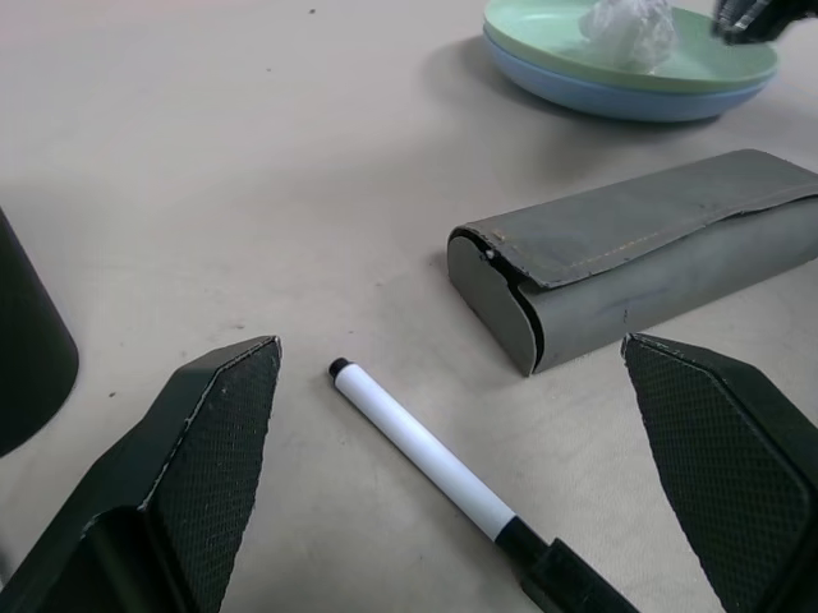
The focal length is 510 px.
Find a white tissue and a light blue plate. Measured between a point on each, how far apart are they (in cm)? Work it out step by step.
White tissue: pixel (629, 32), depth ≈ 30.6 cm
Light blue plate: pixel (606, 101), depth ≈ 28.1 cm
Offset across the image ≈ 5.9 cm
Depth offset = 30.6 − 28.1 = 2.5 cm
Distance = √(offset across the image² + depth offset²) = √(5.9² + 2.5²) = 6.4 cm
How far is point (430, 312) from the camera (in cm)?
18.6
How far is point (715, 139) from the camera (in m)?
0.29
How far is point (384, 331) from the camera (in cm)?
17.9
